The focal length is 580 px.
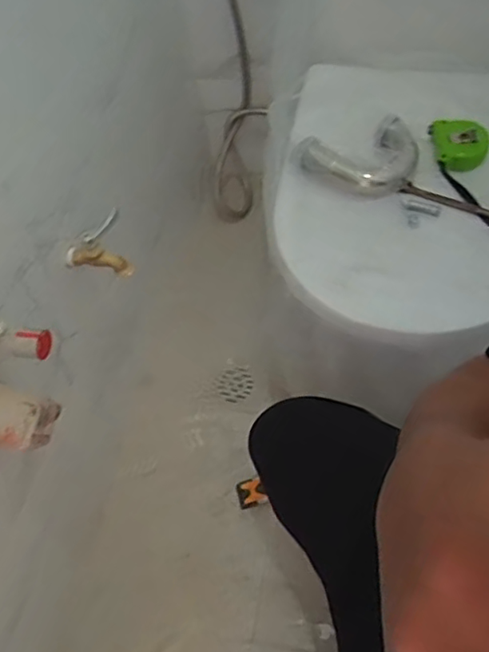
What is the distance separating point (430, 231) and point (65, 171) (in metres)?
0.909

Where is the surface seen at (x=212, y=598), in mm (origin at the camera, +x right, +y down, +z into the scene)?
(-46, 396, 871)

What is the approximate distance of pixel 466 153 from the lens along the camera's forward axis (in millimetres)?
682

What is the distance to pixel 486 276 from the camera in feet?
2.074

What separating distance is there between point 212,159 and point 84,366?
0.523 meters

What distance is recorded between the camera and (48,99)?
1222mm

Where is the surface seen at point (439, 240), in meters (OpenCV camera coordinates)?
(0.227, -0.100, 0.662)

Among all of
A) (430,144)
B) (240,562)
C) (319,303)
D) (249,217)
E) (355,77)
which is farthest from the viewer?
(249,217)

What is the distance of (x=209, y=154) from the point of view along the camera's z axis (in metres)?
1.229

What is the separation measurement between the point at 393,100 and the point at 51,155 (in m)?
0.778

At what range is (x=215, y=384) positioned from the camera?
3.437 feet

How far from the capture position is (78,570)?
0.860 metres

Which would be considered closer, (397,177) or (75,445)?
(397,177)

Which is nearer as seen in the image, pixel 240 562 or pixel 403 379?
pixel 403 379

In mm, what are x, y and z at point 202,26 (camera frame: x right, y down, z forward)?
(-75, -535, 1005)

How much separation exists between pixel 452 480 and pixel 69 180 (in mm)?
1259

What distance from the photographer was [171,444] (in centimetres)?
98.0

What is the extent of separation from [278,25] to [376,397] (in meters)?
0.625

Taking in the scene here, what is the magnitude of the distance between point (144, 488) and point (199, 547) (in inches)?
4.89

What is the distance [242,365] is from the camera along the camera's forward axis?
105.5cm

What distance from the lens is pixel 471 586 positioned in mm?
148

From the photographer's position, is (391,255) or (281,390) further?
(281,390)

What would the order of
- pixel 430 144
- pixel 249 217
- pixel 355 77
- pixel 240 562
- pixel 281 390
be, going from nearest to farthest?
pixel 430 144 → pixel 355 77 → pixel 240 562 → pixel 281 390 → pixel 249 217
